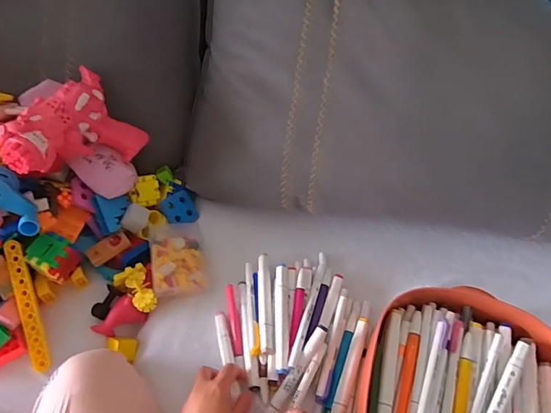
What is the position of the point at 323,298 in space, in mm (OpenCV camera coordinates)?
(66, 128, 608)

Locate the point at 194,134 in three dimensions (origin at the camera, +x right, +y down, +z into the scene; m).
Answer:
(-0.129, -0.114, 0.691)

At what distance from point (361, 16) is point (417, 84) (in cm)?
12.6

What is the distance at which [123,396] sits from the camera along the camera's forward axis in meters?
0.504

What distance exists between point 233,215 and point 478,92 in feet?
1.280

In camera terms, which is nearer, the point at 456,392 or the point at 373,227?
the point at 456,392

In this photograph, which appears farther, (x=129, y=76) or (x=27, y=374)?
(x=129, y=76)

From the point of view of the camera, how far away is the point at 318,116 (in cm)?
60.5

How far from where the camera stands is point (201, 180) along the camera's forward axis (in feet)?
2.302

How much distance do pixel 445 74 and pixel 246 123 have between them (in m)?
0.283

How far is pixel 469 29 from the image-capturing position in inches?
22.27

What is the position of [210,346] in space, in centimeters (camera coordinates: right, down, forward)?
(-8.8, 18.9, 58.8)

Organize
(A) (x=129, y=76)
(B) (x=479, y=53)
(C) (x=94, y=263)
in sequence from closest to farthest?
(B) (x=479, y=53) < (C) (x=94, y=263) < (A) (x=129, y=76)

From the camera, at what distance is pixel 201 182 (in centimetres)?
70.2

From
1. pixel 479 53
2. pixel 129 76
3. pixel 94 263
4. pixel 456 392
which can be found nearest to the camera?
pixel 456 392

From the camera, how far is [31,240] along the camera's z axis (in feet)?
1.939

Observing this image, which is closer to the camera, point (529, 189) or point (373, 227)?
point (529, 189)

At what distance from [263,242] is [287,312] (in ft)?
0.426

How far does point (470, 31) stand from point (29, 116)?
0.569 m

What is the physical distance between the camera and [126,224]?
65.5 centimetres

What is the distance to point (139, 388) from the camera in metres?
0.524

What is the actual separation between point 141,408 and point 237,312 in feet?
0.558

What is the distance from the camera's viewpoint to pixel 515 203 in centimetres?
58.6
